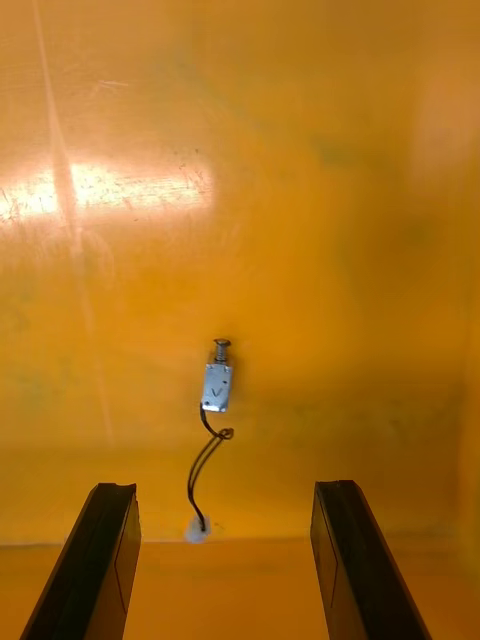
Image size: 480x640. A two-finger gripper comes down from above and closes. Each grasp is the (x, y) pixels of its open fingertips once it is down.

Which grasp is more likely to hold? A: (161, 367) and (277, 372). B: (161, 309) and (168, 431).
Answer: A

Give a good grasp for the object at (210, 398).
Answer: [[178, 362], [259, 375]]

